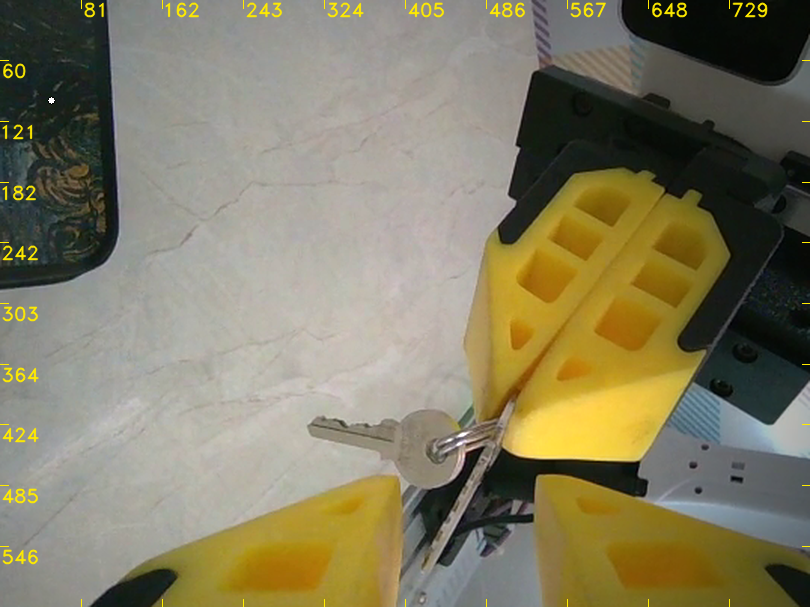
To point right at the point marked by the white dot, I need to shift 0.099 m to the left and 0.050 m up.
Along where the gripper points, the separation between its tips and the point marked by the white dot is 0.076 m.
